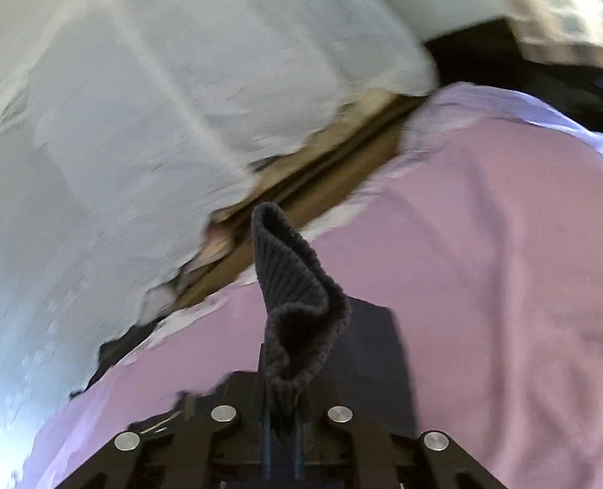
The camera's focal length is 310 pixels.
Q: Depth check: which is nearer the camera, the sheet at (x=532, y=315) or the point at (x=208, y=211)? Tell me briefly.
A: The sheet at (x=532, y=315).
Q: is the camera less than 30 centimeters away from the point at (x=199, y=155)
Answer yes or no.
A: No
Q: How far back from the lens is the point at (x=145, y=462)? (Unit: cm) Tell me briefly.
A: Its depth is about 5.5 centimeters.
Q: Relative to the point at (x=229, y=340), how far back does the point at (x=87, y=236) sit? (Unit: cm) Tell me briefly.
A: The point at (x=87, y=236) sits 15.1 centimeters further back.
Q: Give me the direct distance from the point at (x=145, y=462) to the sheet at (x=532, y=315). (Unit: cm) Tell me briefly.
A: Best guess: 24.0 centimeters.
